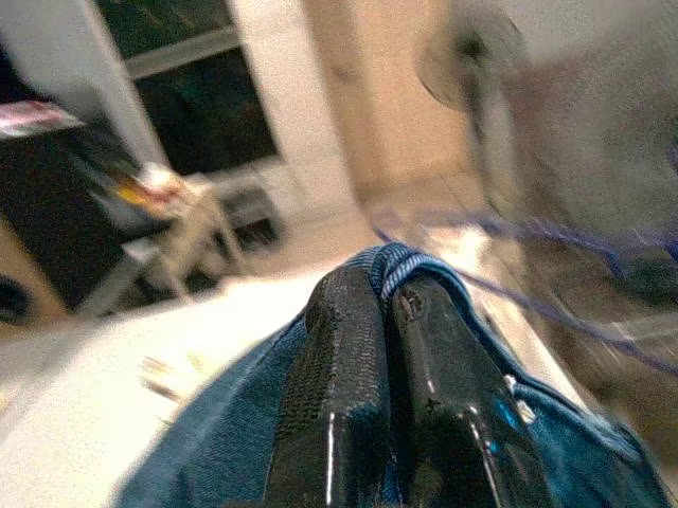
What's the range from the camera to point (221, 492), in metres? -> About 0.097 metres from the camera.
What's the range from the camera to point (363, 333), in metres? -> About 0.067 metres from the camera.
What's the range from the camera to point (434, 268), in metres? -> About 0.086 metres from the camera.
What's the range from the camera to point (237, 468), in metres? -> About 0.097 metres from the camera.
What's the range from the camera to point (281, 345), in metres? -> About 0.106 metres from the camera.
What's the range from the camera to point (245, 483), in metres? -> About 0.096 metres from the camera.
